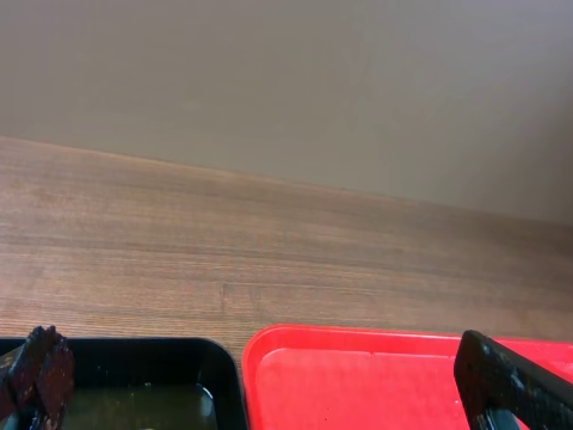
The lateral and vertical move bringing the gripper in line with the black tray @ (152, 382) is 7.6 cm to the left and 14.9 cm down.
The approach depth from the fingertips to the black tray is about 11.8 cm.
